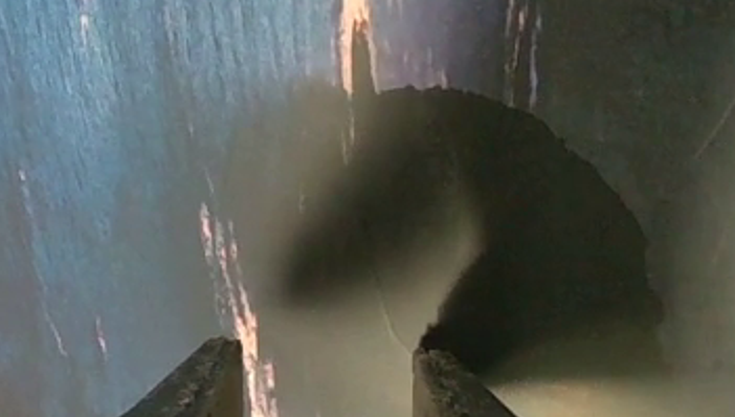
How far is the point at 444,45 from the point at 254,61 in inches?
1.16

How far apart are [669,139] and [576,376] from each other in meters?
0.041

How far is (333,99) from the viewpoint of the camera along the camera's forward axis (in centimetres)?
13.3

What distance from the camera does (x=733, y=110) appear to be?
0.374ft

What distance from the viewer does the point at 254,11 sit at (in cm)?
13.2

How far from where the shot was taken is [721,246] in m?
0.122

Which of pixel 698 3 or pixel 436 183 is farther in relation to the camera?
pixel 436 183

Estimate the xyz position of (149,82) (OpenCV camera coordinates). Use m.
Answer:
(-0.035, -0.020, 0.143)

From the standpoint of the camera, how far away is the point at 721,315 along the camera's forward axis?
0.416 ft

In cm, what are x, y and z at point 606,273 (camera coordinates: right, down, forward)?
(3.4, 0.9, 13.0)

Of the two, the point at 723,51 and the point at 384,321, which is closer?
the point at 723,51

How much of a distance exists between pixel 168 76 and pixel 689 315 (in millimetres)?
86

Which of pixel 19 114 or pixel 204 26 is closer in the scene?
pixel 204 26

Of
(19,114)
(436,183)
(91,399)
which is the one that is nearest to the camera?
(436,183)

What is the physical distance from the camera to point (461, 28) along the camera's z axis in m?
0.122

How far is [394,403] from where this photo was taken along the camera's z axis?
6.12 inches

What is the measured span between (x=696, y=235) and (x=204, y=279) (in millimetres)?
81

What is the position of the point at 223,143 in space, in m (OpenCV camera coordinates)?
(-0.023, -0.010, 0.144)

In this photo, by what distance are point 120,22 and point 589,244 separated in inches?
3.08

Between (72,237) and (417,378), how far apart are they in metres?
0.070

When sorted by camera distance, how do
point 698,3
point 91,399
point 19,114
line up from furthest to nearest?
point 91,399 → point 19,114 → point 698,3

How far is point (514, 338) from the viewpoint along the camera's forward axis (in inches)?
5.54

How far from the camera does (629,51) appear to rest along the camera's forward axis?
0.115m
